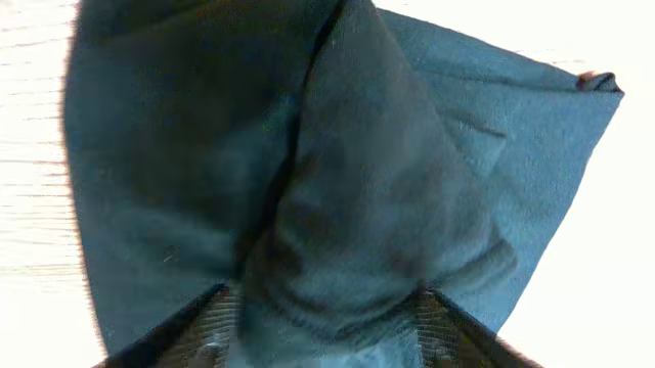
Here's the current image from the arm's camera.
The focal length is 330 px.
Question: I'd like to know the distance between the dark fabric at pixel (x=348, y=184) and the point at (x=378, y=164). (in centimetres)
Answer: approximately 1.2cm

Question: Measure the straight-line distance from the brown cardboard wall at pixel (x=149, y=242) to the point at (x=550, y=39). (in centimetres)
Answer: There isn't a brown cardboard wall in this view.

